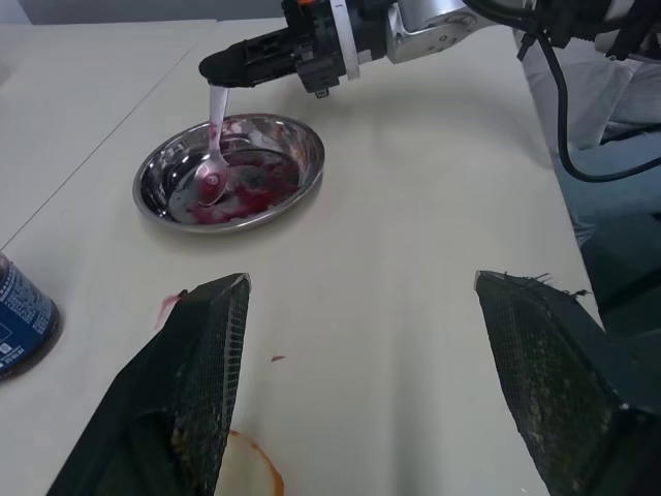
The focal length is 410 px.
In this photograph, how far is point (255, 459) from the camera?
0.591 ft

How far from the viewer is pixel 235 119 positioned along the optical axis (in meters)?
0.330

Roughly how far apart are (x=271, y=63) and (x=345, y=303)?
0.178m

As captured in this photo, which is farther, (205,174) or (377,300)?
(205,174)

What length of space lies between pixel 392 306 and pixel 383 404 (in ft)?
0.184

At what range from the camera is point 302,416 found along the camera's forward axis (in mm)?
192

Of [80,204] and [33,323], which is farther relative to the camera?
[80,204]

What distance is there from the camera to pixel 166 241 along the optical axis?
28.5 centimetres

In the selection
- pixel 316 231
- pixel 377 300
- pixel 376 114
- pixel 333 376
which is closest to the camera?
pixel 333 376

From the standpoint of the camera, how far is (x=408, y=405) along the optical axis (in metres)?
0.191

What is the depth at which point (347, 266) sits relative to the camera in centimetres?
25.2

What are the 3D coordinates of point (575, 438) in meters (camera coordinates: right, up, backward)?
(0.039, -0.030, -0.064)

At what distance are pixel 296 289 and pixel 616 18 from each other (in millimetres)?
246

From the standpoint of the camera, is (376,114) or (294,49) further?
(376,114)

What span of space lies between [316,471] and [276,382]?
4.7cm

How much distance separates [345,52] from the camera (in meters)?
0.281

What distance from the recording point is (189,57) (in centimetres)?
51.3

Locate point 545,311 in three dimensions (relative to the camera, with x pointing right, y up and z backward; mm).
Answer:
(38, -11, -71)

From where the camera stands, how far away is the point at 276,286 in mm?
247

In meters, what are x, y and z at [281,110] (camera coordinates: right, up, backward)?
(-0.044, 0.135, -0.390)

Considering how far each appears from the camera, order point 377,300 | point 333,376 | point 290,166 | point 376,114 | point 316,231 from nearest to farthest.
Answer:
point 333,376, point 377,300, point 316,231, point 290,166, point 376,114

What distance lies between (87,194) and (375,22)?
261 mm

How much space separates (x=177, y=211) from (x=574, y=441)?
280 mm
